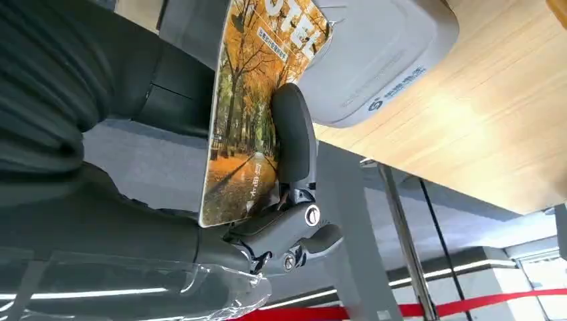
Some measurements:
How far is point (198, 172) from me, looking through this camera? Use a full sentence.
In camera coordinates, point (198, 172) has a depth of 1.53 m.
